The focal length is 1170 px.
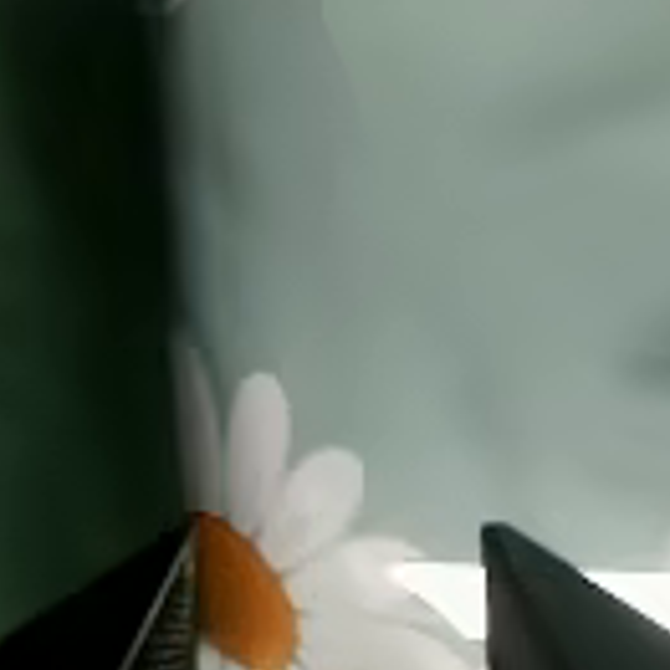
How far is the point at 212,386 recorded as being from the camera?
0.239 metres

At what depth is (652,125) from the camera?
0.523 ft

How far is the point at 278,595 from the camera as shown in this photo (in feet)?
0.831

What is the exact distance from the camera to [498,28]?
6.62 inches

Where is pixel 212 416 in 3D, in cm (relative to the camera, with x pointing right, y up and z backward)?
(-2.5, -1.7, -24.3)

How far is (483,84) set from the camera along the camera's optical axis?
173mm

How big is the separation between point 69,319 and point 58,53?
2.04 inches

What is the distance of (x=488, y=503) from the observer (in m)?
0.205

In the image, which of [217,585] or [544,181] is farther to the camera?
[217,585]

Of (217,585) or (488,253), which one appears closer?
(488,253)

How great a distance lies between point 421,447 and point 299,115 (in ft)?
0.205

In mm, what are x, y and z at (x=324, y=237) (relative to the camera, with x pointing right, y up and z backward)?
(-2, 17, -204)

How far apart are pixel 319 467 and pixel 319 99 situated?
74 millimetres

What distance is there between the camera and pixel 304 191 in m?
0.203

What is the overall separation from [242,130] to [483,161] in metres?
0.049

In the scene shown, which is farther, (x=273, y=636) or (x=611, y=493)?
(x=273, y=636)

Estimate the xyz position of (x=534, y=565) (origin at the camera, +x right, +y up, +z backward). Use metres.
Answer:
(0.030, -0.034, -0.176)

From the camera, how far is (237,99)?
0.204 meters

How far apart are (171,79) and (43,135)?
2.5 centimetres

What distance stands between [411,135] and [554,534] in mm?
71

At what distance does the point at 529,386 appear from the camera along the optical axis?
18.9cm
